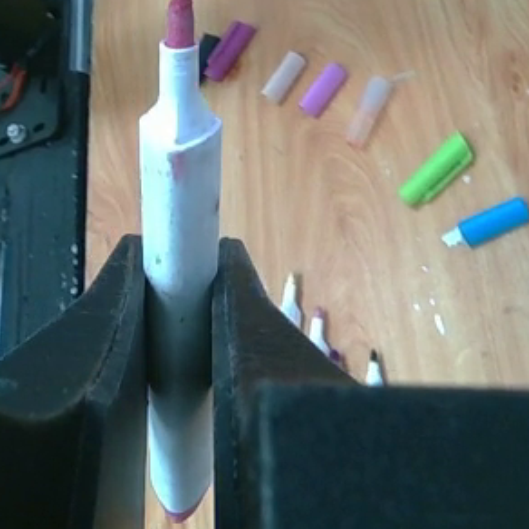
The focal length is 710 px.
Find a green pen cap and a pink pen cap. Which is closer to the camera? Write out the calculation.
Green pen cap: pixel (450, 160), depth ≈ 33.6 cm
Pink pen cap: pixel (321, 91), depth ≈ 39.0 cm
Compare the depths: 33.6 < 39.0
Closer: green pen cap
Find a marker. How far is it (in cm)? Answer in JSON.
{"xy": [180, 133], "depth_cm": 10.1}
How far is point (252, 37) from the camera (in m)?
0.439
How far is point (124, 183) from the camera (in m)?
0.453
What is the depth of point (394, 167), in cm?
36.0
